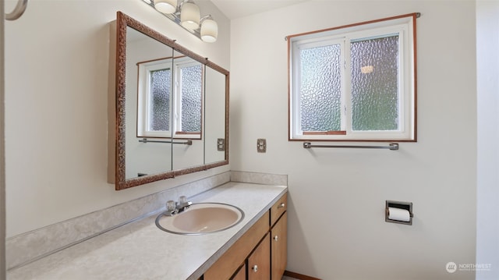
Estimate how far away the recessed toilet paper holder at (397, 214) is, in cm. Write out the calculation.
Opposite edges: (384, 215), (413, 215)
Physical size ≈ 21.1 cm
Apparent size = 413 - 384 = 29 px
Focal length ≈ 210 px
Depth = focal length * physical size / apparent size = 210 * 21.1 / 29 = 152.8 cm
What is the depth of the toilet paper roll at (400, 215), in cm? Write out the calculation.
Opposite edges: (388, 213), (410, 216)
Physical size ≈ 15.8 cm
Apparent size = sqrt((410 - 388)^2 + (216 - 213)^2) = 22 px
Depth = focal length * physical size / apparent size = 210 * 15.8 / 22 = 150.8 cm
